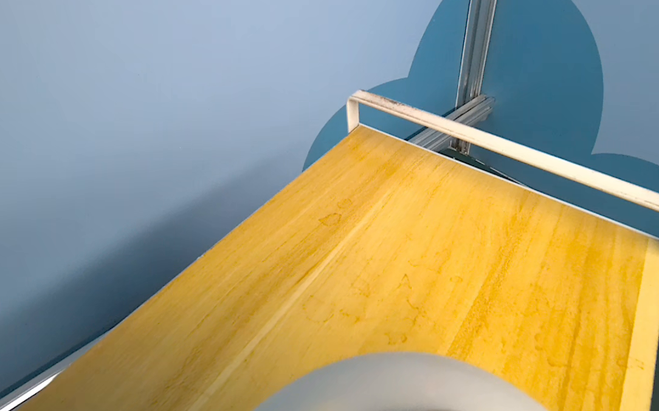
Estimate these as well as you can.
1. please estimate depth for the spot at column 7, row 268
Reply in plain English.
41.5 centimeters or so.
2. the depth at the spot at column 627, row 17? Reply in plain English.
Approximately 53.7 centimeters.
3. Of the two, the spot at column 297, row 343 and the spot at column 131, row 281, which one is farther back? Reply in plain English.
The more distant is the spot at column 131, row 281.
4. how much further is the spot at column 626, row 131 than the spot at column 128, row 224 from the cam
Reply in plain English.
It's 13.5 centimeters farther away.
